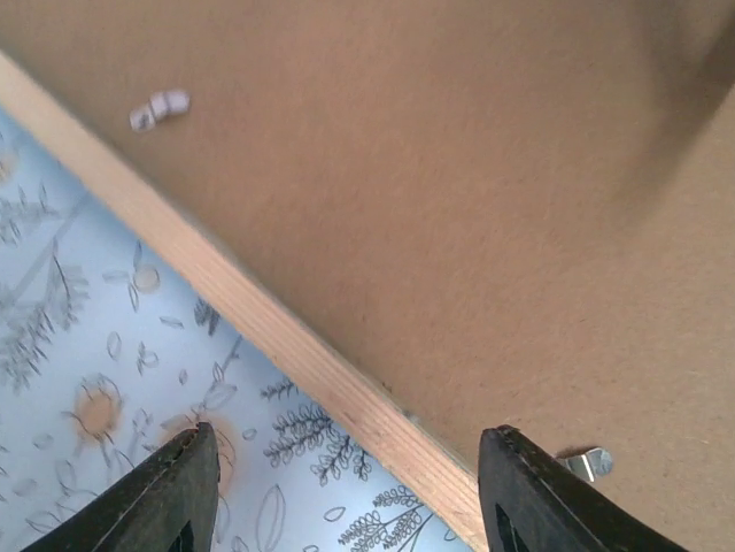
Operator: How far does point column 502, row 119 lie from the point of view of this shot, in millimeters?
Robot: Point column 502, row 119 sits about 180 millimeters away.
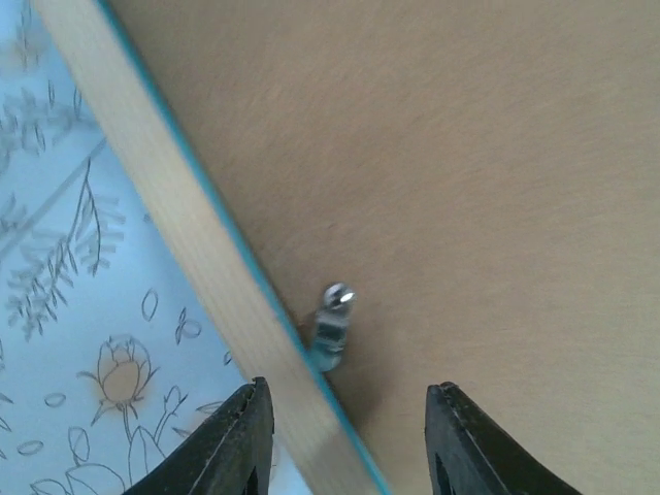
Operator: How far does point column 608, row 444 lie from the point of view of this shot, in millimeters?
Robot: Point column 608, row 444 sits about 114 millimeters away.
